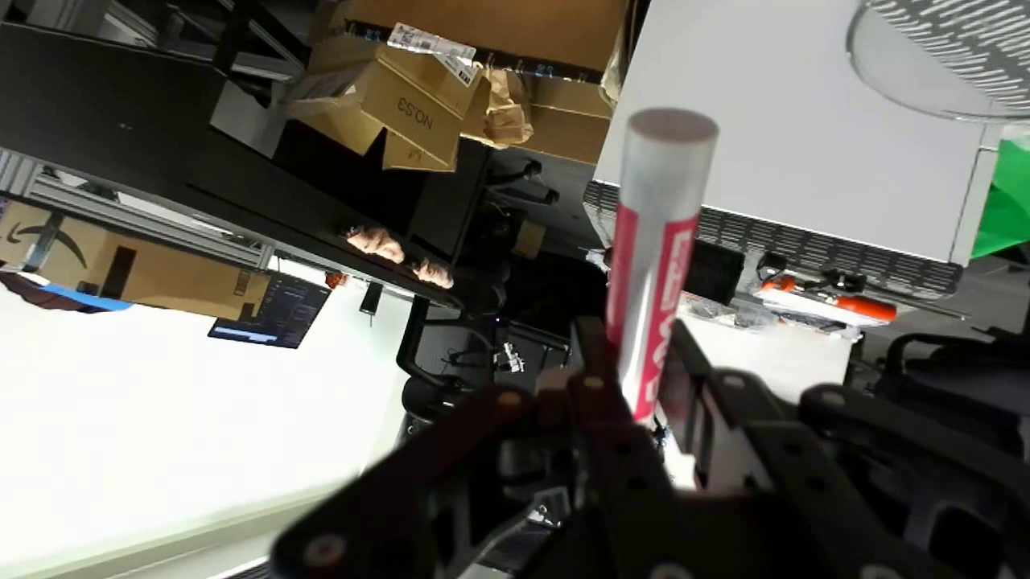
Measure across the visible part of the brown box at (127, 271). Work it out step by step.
Physical size: about 15.7 cm
Opposite edges: (119, 299), (137, 239)
Size in the image = sqrt((137 - 119)^2 + (299 - 239)^2) = 63 px
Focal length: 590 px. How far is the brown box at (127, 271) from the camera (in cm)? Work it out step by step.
Distance from the camera = focal length * physical size / size in the image = 590 * 15.7 / 63 = 147.0 cm
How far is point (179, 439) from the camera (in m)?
2.927
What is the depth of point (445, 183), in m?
1.684
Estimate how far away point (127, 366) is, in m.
2.553
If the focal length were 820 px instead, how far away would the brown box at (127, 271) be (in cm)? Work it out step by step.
Distance from the camera = focal length * physical size / size in the image = 820 * 15.7 / 63 = 204.3 cm
